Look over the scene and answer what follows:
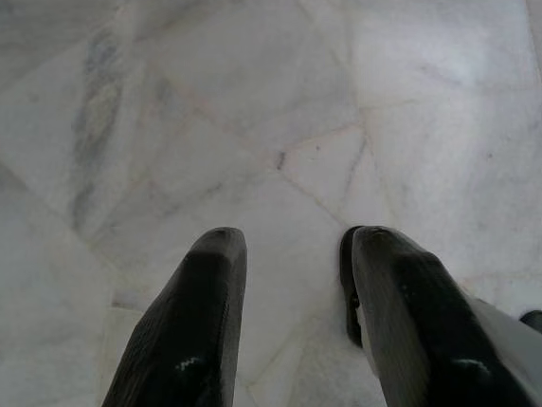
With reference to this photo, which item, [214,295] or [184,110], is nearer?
[214,295]

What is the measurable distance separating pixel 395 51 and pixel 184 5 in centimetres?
41.4

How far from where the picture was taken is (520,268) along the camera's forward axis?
0.629 metres

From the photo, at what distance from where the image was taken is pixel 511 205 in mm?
646

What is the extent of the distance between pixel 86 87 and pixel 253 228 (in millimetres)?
433

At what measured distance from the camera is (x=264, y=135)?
694 mm

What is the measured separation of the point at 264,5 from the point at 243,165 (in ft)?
1.041

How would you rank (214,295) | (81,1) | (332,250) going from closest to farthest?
(214,295) → (332,250) → (81,1)

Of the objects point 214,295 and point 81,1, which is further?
point 81,1

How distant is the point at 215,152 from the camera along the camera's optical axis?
0.696 meters

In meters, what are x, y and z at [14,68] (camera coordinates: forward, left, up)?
(0.810, 0.535, 0.281)

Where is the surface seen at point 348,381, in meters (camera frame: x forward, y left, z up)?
(0.631, -0.128, -0.295)

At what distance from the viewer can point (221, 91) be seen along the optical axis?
2.351 ft

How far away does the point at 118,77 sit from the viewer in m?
0.747

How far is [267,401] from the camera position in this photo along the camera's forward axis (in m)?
0.638

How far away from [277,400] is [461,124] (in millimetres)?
569

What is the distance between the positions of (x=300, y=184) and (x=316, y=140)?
0.084m

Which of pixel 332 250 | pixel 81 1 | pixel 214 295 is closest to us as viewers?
pixel 214 295

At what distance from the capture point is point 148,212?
0.694 metres

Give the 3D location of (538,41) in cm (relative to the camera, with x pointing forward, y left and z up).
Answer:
(69.3, -47.8, 29.0)

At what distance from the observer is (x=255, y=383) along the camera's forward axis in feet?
2.105

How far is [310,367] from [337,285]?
145 millimetres
